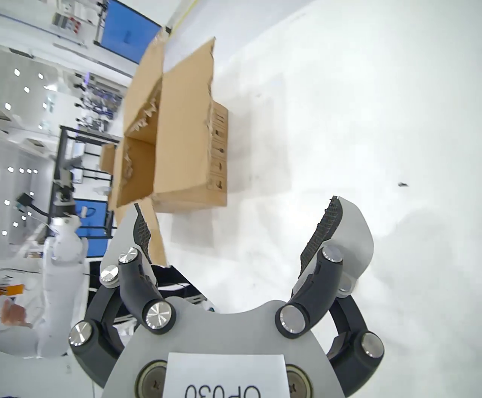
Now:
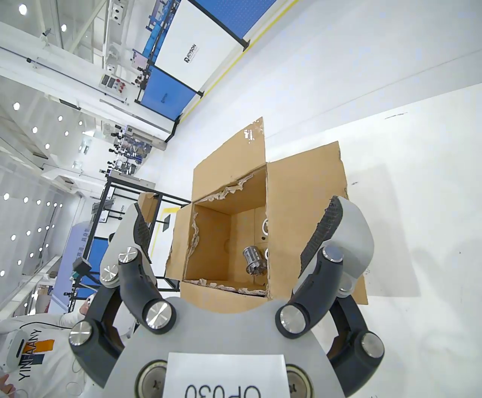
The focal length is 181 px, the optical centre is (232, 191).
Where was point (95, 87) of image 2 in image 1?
[47, 29]
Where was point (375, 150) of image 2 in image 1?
[279, 58]
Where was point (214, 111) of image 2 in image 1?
[182, 51]
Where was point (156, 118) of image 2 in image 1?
[119, 61]
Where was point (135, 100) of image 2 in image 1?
[94, 41]
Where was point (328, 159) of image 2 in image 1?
[202, 58]
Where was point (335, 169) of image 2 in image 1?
[204, 66]
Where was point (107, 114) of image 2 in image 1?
[64, 60]
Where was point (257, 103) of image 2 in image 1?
[225, 38]
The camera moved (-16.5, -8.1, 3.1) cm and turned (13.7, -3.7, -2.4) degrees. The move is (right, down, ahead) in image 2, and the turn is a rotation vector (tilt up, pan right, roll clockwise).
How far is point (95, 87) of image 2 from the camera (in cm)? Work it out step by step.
Match in image 1: (47, 29)
Lens distortion: too large to triangulate
Depth by eye ~ 381.1 cm
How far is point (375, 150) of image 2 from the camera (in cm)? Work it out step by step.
Match in image 1: (279, 58)
Lens distortion: too large to triangulate
Depth by eye ~ 34.2 cm
